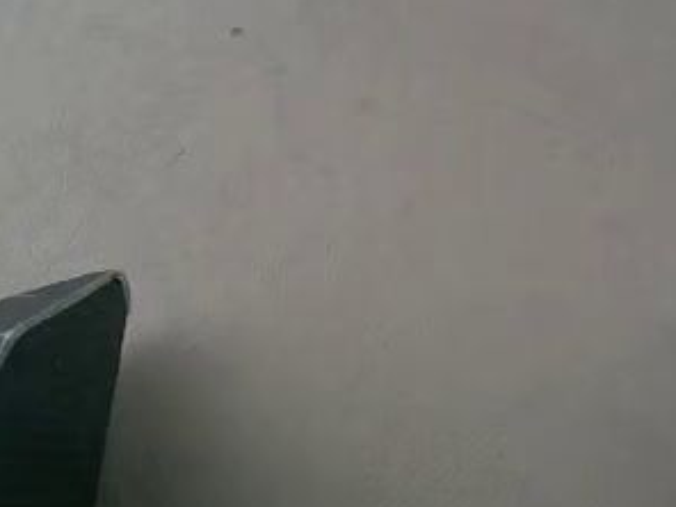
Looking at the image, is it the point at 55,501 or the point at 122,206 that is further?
the point at 122,206

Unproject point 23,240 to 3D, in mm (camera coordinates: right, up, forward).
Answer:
(-39, 2, 114)

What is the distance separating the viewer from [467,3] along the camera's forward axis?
6.42 inches

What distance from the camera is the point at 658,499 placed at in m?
0.099

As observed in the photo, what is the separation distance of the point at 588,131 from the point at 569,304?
3.8cm

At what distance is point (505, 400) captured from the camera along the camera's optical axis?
4.20 inches

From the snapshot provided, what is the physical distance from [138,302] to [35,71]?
0.047 metres

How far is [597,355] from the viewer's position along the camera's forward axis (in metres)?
0.113

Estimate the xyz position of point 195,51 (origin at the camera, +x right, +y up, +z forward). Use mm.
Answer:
(-23, 32, 143)

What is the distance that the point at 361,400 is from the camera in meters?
0.104

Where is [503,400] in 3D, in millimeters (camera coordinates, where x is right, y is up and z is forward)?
(20, -17, 107)

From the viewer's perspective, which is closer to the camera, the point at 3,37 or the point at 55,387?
the point at 55,387

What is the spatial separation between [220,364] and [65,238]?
0.090 ft

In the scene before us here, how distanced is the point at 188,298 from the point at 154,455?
0.022 m

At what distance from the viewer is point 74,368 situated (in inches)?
3.49

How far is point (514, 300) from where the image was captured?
11.7 centimetres

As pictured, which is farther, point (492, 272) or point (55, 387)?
point (492, 272)

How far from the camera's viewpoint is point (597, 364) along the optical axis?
0.366 ft

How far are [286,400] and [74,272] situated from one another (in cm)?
3.1

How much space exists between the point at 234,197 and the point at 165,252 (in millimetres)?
13

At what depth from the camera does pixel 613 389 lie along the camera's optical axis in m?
0.110
